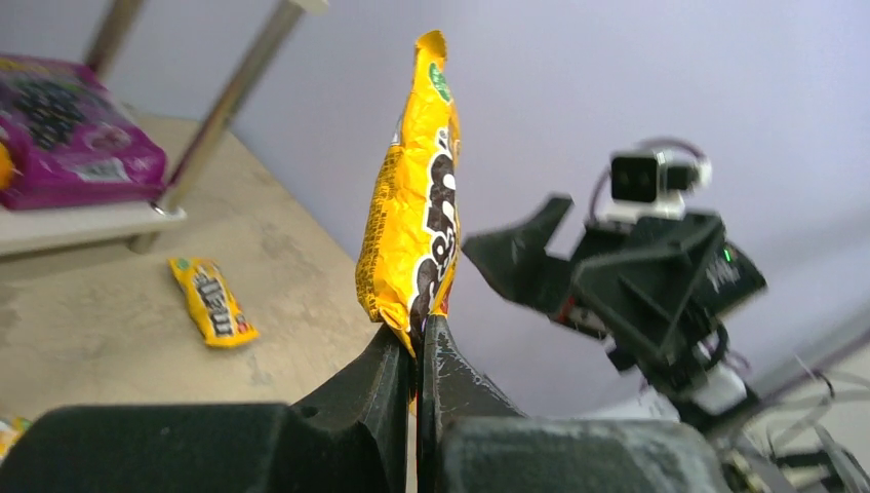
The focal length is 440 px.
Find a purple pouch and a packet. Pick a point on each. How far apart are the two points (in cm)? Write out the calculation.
Purple pouch: pixel (88, 161), depth ≈ 39.5 cm
Packet: pixel (406, 264), depth ≈ 12.5 cm
Difference in the image plane ≈ 32.2 cm
Depth difference = 39.5 − 12.5 = 27.0 cm
Distance = √(difference in the image plane² + depth difference²) = √(32.2² + 27.0²) = 42.0 cm
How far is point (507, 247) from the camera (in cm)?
33.5
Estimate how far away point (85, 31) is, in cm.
57.3
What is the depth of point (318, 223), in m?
0.874
